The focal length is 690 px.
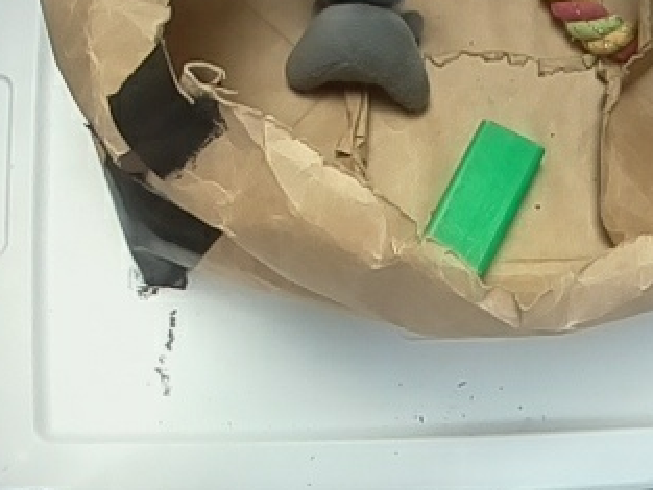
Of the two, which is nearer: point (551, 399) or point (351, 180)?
point (351, 180)

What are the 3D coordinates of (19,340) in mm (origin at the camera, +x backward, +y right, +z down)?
(-297, -132, 41)

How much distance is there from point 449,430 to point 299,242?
13.6cm

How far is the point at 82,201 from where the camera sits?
0.31 metres

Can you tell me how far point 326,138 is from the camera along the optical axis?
0.987 ft

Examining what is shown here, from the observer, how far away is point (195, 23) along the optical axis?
0.32 m

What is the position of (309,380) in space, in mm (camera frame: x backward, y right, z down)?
(-288, -7, 57)

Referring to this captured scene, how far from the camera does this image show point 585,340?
0.28 meters

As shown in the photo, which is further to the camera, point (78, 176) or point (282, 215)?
point (78, 176)

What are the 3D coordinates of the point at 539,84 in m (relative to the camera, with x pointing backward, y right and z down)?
(-0.303, 0.093, -0.071)

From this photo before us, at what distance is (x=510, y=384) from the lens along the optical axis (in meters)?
0.28

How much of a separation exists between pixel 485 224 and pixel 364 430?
9.9cm

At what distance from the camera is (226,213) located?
0.633ft

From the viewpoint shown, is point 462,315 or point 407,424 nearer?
point 462,315

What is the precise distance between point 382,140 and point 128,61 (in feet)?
0.44

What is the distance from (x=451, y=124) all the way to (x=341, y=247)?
148mm

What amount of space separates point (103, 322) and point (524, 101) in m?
0.21

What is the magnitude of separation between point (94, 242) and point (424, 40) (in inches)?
6.68

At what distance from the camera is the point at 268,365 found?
0.29 m

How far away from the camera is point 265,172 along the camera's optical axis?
0.18m

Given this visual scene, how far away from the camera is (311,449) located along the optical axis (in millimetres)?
282
